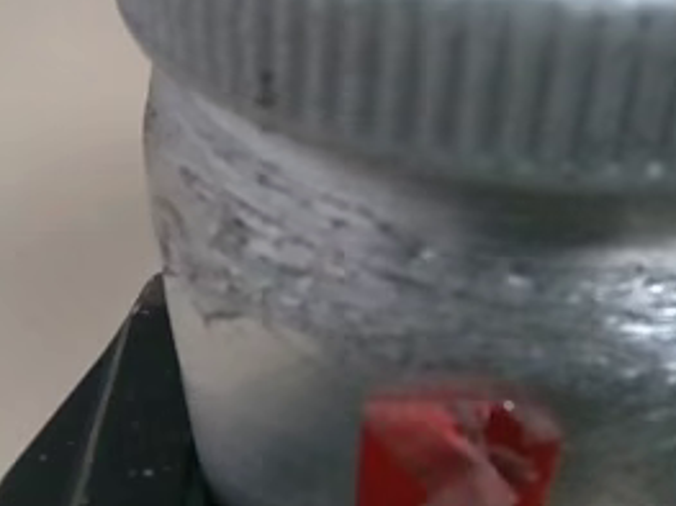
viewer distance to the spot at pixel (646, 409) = 5.4cm
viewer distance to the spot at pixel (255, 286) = 5.6cm
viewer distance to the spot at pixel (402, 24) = 4.9cm
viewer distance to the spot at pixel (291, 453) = 5.8cm
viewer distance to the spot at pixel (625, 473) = 5.6cm
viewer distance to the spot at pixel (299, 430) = 5.7cm
